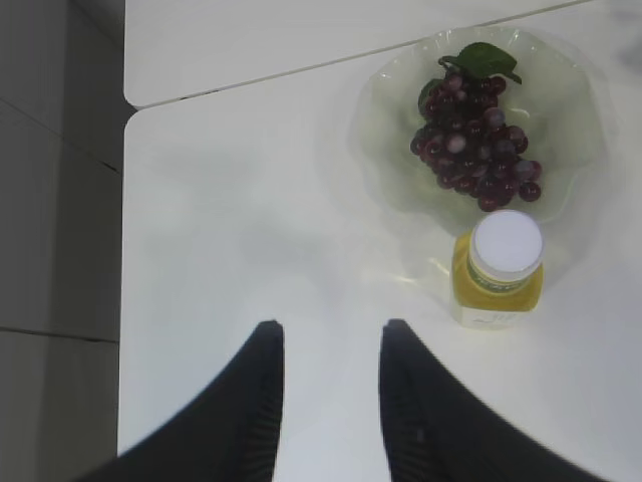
fingertip plane to the grape at (529, 190)	33.1 centimeters.
the bottle left/right of gripper	Right.
left/right shift for the grape at (529, 190)	18.4 centimeters right.
remaining gripper advance to the bottle	15.8 centimeters.
